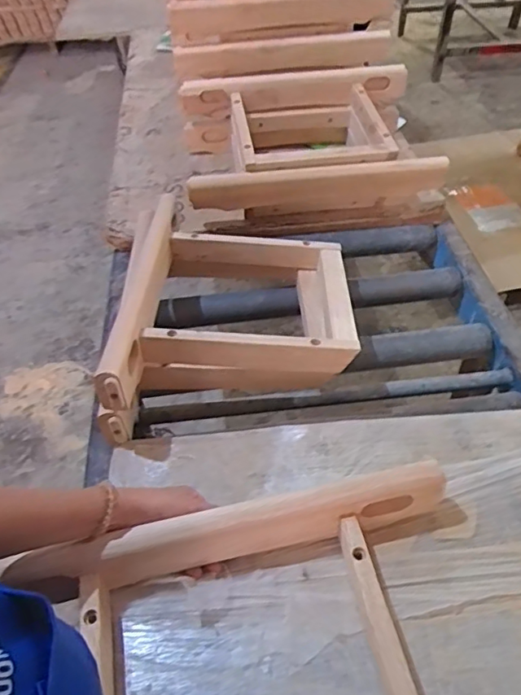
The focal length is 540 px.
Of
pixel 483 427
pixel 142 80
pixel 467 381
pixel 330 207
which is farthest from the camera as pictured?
pixel 142 80

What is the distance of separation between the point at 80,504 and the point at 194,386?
0.295m

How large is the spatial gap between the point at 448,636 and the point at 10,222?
216.6 centimetres

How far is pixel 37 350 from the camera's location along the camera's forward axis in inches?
69.94

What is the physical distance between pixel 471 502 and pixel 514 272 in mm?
1385

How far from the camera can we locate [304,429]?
2.319 ft

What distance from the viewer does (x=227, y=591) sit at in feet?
1.859

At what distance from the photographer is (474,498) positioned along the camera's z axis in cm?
62.5

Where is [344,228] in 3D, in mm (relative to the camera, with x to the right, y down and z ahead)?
(168, -238, 1083)

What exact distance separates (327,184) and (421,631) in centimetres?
76.5

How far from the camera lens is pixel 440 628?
1.760 ft

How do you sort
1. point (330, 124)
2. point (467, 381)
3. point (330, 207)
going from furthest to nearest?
point (330, 124), point (330, 207), point (467, 381)

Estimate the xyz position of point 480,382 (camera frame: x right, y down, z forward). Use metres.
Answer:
(0.350, 0.055, 0.865)

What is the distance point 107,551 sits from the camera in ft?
1.763

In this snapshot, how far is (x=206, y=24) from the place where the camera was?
1.173 meters

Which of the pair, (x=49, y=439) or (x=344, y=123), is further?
(x=49, y=439)

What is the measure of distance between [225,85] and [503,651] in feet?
3.635

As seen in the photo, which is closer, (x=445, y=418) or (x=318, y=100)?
(x=445, y=418)

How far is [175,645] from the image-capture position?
21.34 inches

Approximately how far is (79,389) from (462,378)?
119.0 cm

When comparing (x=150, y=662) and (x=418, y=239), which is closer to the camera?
(x=150, y=662)

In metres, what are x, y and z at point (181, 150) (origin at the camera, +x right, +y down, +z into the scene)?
(-0.179, -0.450, 1.239)

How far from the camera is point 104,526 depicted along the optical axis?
537mm
